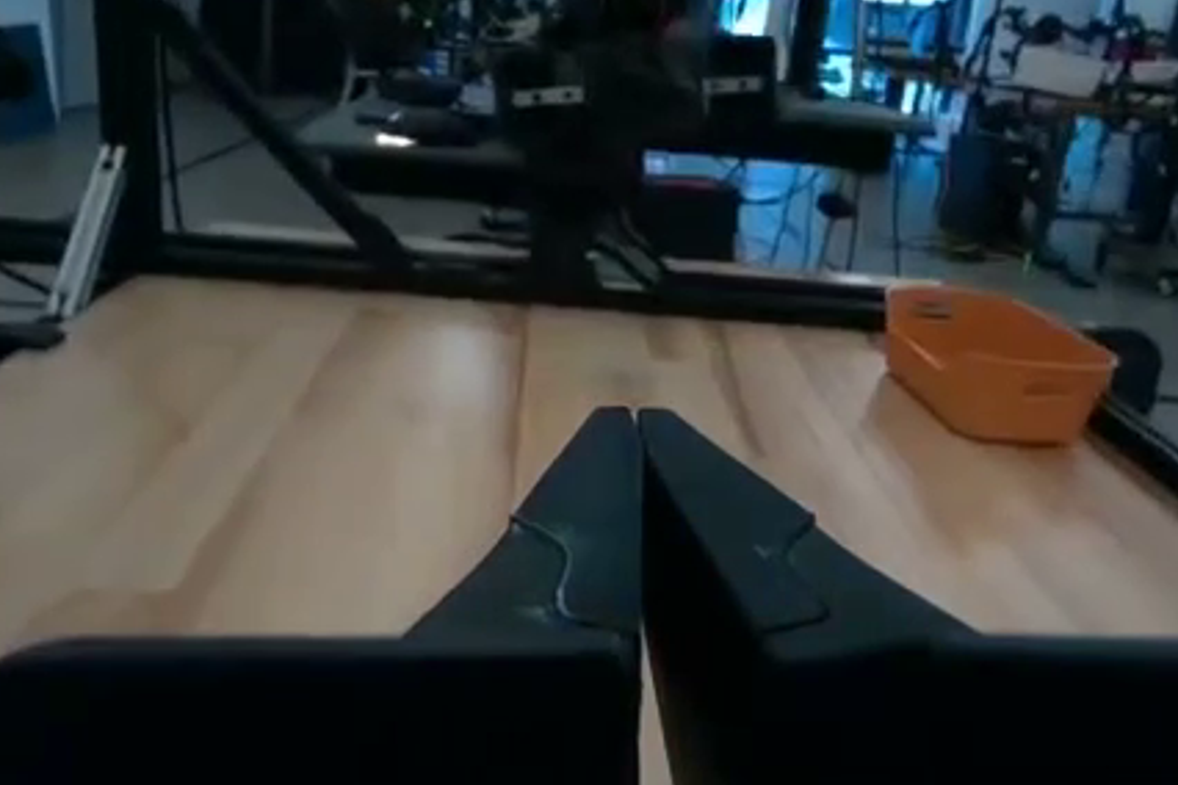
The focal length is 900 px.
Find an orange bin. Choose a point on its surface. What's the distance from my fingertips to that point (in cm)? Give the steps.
Where the fingertips would meet: at (627, 449), depth ≈ 10.9 cm
Orange bin: at (994, 363), depth ≈ 55.2 cm
Ahead = object depth - fingertip depth = 55.2 - 10.9 = 44.3 cm
Right of the fingertips ≈ 26.9 cm
Down from the fingertips ≈ 2.3 cm
Distance = sqrt(ahead^2 + right^2 + down^2) = sqrt(44.3^2 + 26.9^2 + 2.3^2) = 51.9 cm
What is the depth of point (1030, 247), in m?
4.490
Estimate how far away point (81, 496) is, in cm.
43.4
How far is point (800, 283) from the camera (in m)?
0.820
